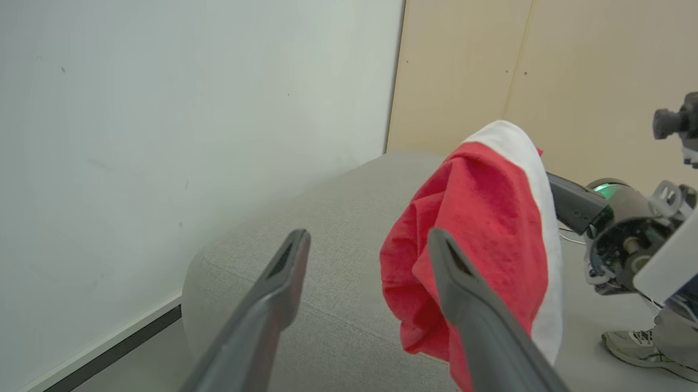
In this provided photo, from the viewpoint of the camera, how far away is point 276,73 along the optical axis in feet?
2.911

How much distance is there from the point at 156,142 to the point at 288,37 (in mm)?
498

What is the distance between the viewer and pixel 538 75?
115.2 cm

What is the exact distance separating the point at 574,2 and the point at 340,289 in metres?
1.409

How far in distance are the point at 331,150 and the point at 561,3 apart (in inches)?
41.95

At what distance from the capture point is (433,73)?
1.412m

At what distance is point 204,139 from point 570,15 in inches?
54.22

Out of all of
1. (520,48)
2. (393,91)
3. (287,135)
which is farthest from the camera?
(393,91)

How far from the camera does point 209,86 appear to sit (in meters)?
0.714

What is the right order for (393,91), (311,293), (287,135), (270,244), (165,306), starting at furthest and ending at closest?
1. (393,91)
2. (287,135)
3. (165,306)
4. (270,244)
5. (311,293)

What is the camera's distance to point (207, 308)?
0.476 meters

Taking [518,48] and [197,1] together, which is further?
[518,48]

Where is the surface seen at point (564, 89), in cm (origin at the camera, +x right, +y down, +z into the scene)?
(83.4, -41.5, 110.4)

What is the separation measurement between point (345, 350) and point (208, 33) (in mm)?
714

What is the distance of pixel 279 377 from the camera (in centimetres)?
42.2

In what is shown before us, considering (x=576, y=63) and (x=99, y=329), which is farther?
(x=576, y=63)

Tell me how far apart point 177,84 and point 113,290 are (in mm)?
462

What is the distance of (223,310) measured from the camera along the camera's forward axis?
453 mm

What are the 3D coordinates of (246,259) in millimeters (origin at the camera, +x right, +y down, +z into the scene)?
(-167, 104, 484)

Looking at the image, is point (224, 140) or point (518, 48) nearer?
point (224, 140)

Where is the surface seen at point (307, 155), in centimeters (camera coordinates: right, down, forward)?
(-15.6, -15.1, 113.4)

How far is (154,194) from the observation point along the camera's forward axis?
65.3cm

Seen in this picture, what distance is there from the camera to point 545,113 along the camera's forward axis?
1.176 m
